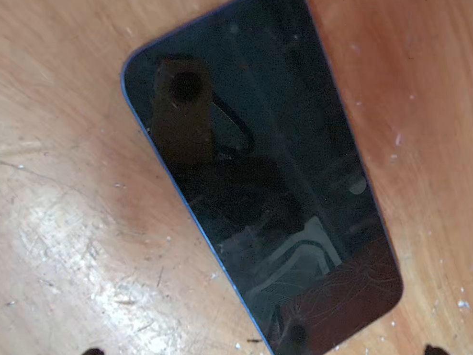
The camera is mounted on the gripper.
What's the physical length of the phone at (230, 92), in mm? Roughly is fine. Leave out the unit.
147

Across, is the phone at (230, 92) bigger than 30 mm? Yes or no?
yes

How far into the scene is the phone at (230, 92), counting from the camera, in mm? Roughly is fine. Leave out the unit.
121

